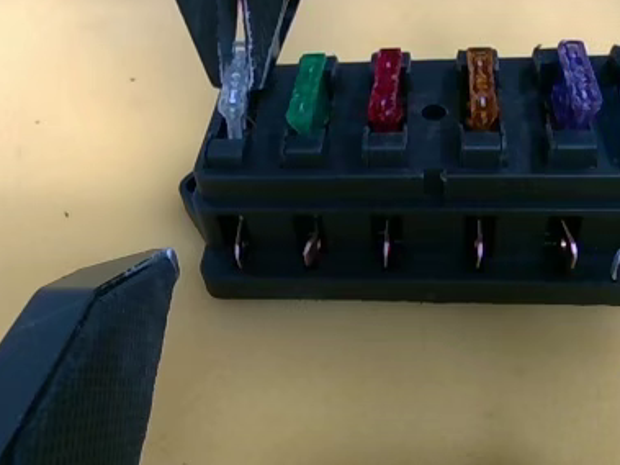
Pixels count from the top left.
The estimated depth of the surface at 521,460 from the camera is 0.107 m.
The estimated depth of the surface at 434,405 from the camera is 0.115 m.
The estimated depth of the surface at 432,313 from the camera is 0.128 m.
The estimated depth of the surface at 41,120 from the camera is 0.166 m.
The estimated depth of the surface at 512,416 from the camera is 0.112 m.
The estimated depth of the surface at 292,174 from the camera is 0.116 m.
